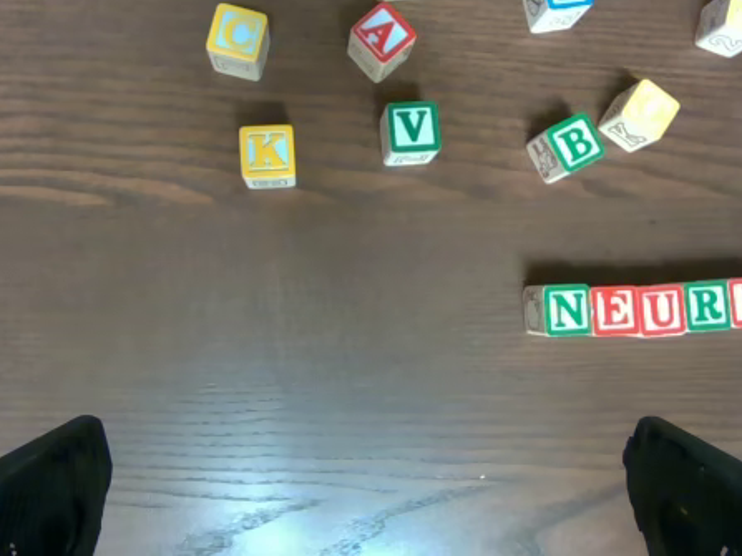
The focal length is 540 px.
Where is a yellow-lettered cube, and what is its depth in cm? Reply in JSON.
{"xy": [268, 141], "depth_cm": 30.7}
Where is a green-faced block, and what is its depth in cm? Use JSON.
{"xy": [707, 296], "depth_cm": 33.0}
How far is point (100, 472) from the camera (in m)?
0.094
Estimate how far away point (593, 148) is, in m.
0.329
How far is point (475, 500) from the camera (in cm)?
33.5
